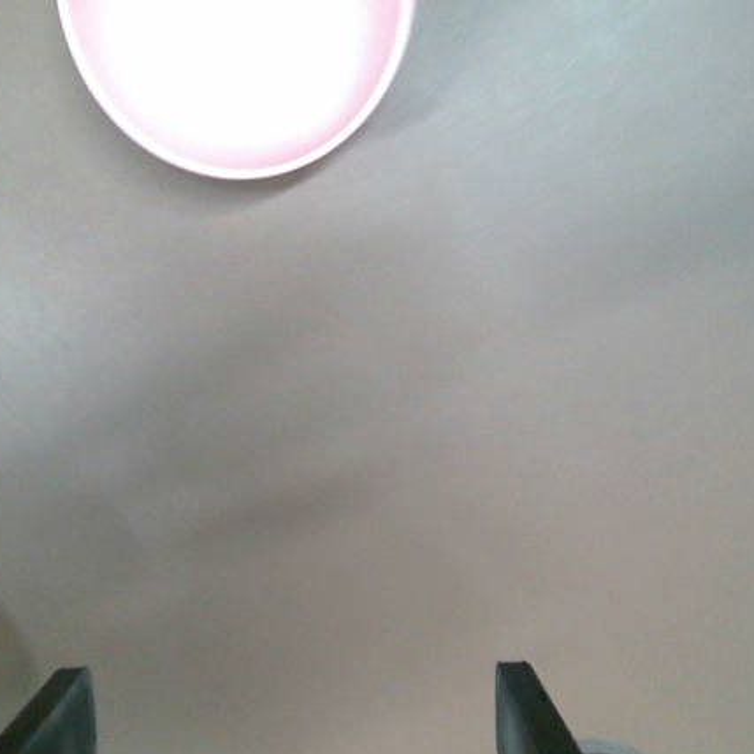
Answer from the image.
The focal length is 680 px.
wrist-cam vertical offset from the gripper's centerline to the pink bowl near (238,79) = up: 19.8 cm
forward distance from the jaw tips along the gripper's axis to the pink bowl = 16.7 cm
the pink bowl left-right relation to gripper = left
